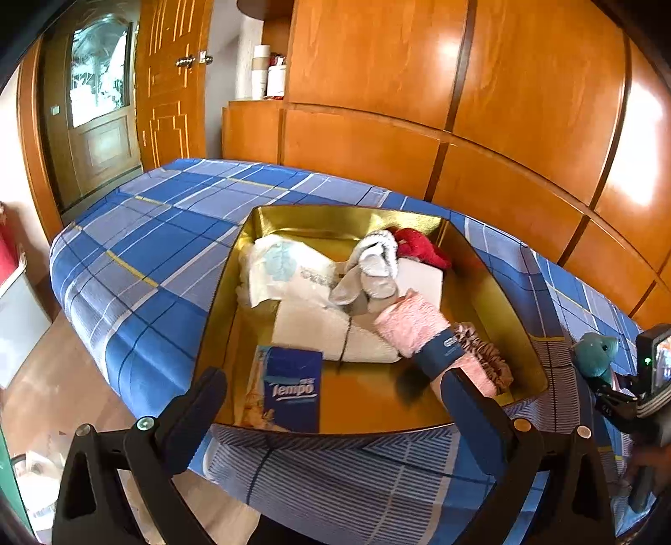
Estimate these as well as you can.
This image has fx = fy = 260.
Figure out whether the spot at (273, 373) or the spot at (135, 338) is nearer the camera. The spot at (273, 373).
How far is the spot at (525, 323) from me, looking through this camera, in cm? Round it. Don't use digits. Twenty-eight centimetres.
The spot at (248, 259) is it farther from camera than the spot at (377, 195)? No.
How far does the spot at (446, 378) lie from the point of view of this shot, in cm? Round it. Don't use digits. Ten centimetres.
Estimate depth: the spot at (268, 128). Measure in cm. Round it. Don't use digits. Fifty-six centimetres.
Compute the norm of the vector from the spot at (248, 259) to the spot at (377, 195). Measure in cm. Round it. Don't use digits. Thirty-four centimetres.
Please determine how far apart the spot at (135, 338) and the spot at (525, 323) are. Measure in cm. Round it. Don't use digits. Forty-seven centimetres.
